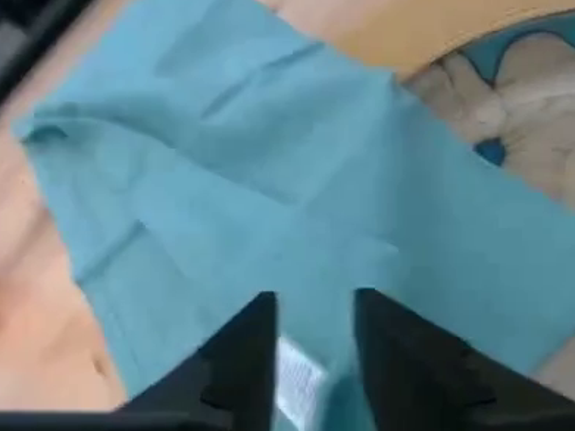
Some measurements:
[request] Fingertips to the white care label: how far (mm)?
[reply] 95
